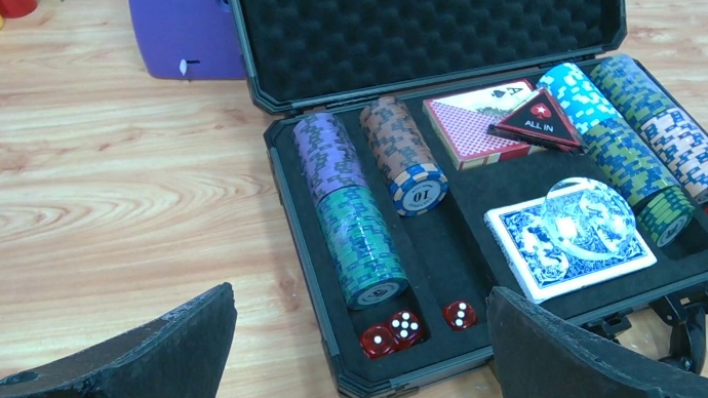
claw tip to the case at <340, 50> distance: 26.2 centimetres
